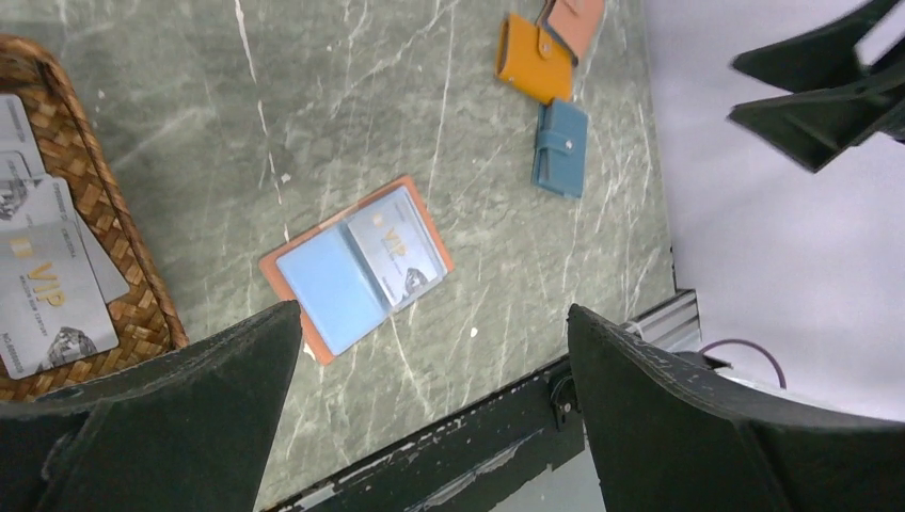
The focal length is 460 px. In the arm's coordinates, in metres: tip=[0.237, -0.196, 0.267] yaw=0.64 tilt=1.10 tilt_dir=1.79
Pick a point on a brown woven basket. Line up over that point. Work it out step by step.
Brown woven basket: pixel (32, 75)
Spot straight below the gripper: (234, 297)
Gap right in the image ≈ -0.120 m
Gap up in the image ≈ 0.128 m
Image right, in the arm's axes = (cos(yaw), sin(yaw)) = (cos(0.64), sin(0.64)) = (0.802, 0.597)
Image up, in the arm's axes = (-sin(yaw), cos(yaw)) = (-0.597, 0.802)
Move = gap right × image right + gap up × image up = -0.120 × (0.802, 0.597) + 0.128 × (-0.597, 0.802) = (-0.173, 0.031) m
Goal = tip + move = (0.237, -0.196) + (-0.173, 0.031) = (0.064, -0.165) m
Distance to move = √((-0.173)² + 0.031²) = 0.176 m
Already lined up (within 0.02 m)? 0.176 ≥ 0.02, so no
